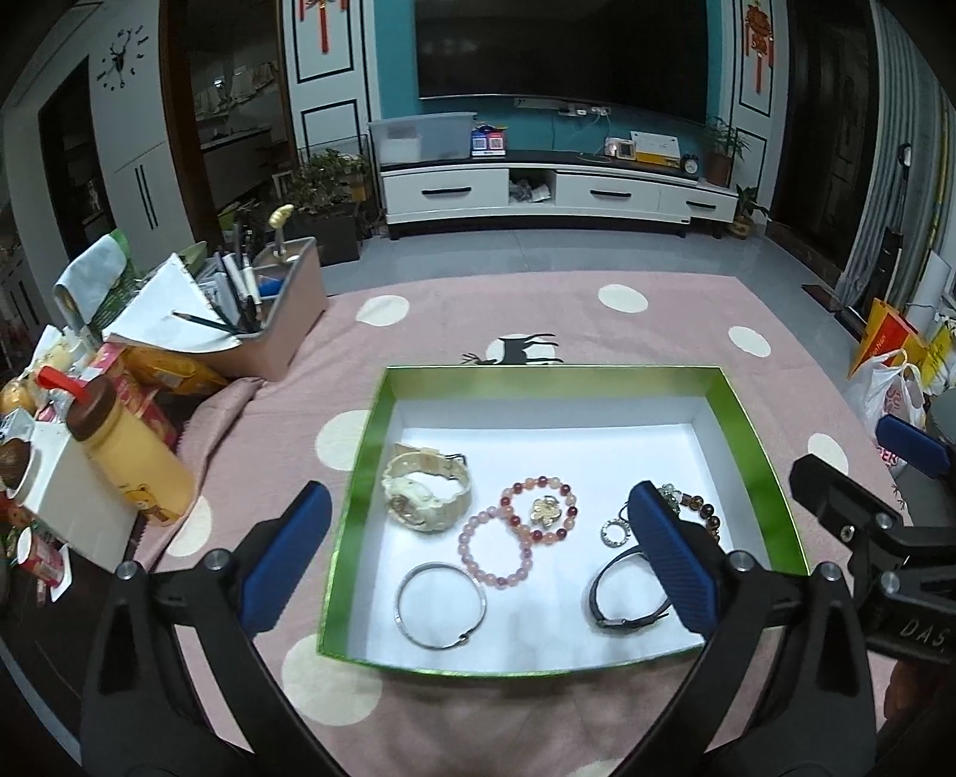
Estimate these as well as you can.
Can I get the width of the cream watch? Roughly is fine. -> 61 mm
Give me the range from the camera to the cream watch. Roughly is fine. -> 223 mm
